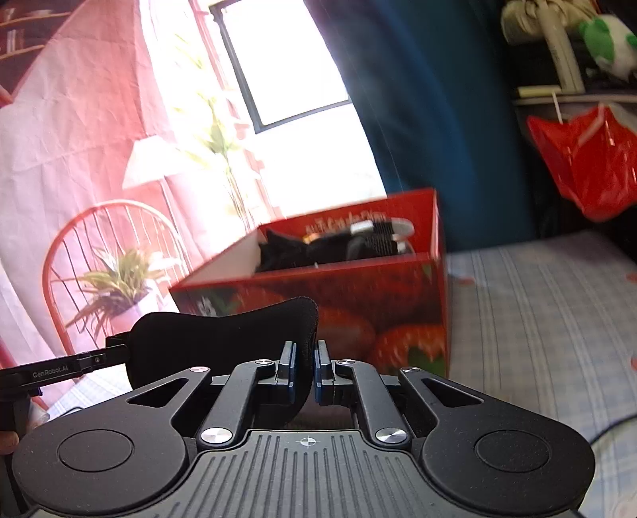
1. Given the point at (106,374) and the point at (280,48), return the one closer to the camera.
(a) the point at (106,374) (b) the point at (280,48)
(a) the point at (106,374)
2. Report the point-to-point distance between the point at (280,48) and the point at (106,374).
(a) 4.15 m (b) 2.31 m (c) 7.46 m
(b) 2.31 m
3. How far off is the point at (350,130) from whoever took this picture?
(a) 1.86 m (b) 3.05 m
(a) 1.86 m
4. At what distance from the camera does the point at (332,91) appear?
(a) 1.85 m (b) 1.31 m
(a) 1.85 m
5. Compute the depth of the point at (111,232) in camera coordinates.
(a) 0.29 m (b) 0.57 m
(b) 0.57 m
